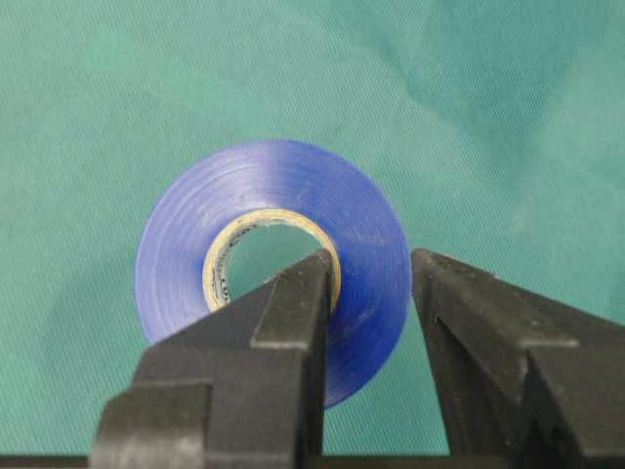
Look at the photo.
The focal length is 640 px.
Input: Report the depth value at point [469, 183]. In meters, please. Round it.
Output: Its depth is about 0.26 meters.
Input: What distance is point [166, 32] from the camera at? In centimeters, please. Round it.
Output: 24 centimeters, roughly.
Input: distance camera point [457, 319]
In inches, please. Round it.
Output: I'd say 5 inches.
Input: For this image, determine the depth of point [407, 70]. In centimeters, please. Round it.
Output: The camera is 26 centimeters from point [407, 70].
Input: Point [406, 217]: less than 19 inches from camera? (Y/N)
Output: Y
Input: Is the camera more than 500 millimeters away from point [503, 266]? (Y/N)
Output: N
